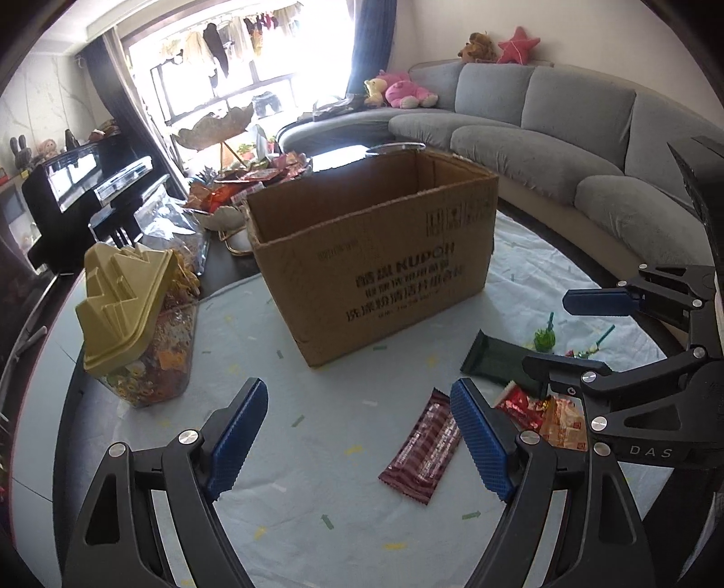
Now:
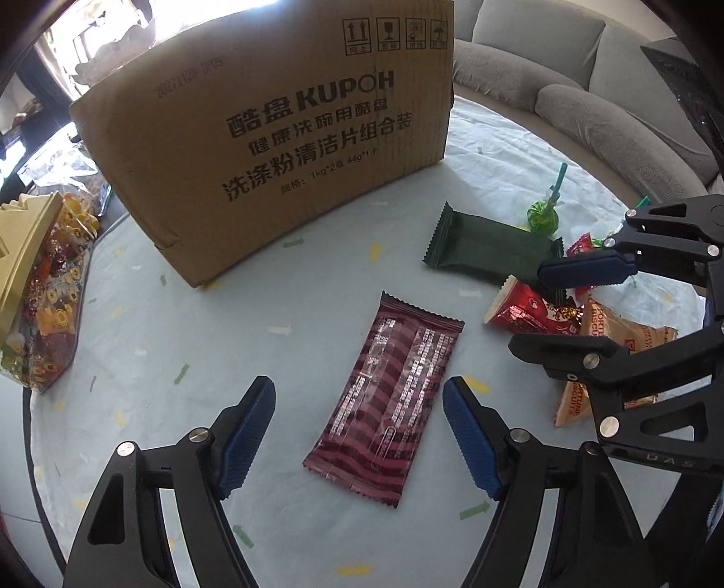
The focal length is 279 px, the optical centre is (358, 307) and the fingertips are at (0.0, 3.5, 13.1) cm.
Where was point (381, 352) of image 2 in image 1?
[429, 420]
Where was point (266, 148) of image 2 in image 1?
[374, 293]
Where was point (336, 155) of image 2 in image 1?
[414, 296]
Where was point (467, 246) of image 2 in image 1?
[488, 362]
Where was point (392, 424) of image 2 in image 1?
[431, 459]
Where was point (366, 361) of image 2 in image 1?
[420, 425]
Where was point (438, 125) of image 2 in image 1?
[481, 269]
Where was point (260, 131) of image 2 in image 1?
[373, 284]
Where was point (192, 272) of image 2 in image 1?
[312, 359]
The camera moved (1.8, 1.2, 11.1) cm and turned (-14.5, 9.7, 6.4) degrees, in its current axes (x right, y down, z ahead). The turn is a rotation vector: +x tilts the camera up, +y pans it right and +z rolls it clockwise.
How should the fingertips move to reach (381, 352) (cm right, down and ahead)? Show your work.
In image 1: (429, 420)
Lens distortion: too large to triangulate
Depth ≈ 13.3 cm
Right of the camera = (x - centre x) · depth / focal length = (381 - 358) · 13.3 / 279 = 1.1 cm
Down from the camera = (y - centre y) · depth / focal length = (352 - 307) · 13.3 / 279 = 2.1 cm
Offset = (right, down, depth) - fingertips = (1.1, 2.1, 13.3) - (0.0, 3.5, 13.1) = (1.1, -1.4, 0.2) cm
If I closed now, would that point be between the fingertips? maybe
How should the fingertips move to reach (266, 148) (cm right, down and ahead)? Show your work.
In image 1: (374, 293)
Lens distortion: too large to triangulate
Depth ≈ 12.5 cm
Right of the camera ≈ -4.9 cm
Down from the camera ≈ -8.5 cm
Offset = (right, down, depth) - fingertips = (-4.9, -8.5, 12.5) - (0.0, 3.5, 13.1) = (-4.9, -12.0, -0.6) cm
If I closed now, would that point be between the fingertips? no
